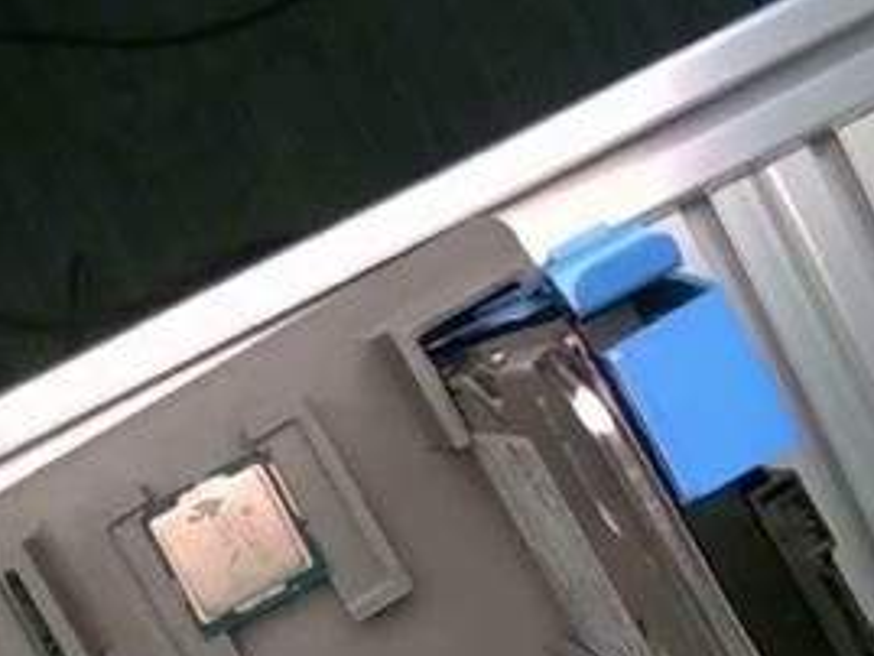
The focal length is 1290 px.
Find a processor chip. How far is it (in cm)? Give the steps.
Pixel: (232, 540)
Endpoints: (203, 483), (270, 605)
Apparent span = sqrt((270 - 203)^2 + (605 - 483)^2) = 139 px
Actual span: about 3.6 cm
Depth = focal length * actual span / apparent span = 1290 * 3.6 / 139 = 33.4 cm
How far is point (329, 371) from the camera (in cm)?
33.8
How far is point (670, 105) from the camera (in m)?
0.347
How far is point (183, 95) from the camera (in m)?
1.141
